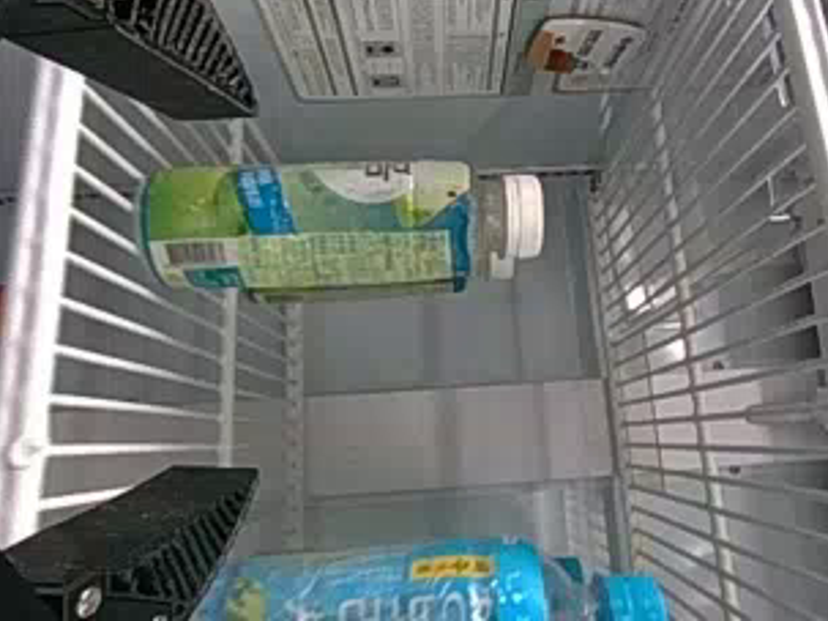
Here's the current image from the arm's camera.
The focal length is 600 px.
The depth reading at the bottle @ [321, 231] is 26.4 cm.
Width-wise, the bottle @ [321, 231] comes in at 6.3 cm.
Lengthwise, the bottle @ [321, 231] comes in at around 17.6 cm.
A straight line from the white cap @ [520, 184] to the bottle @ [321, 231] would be 9.4 cm long.
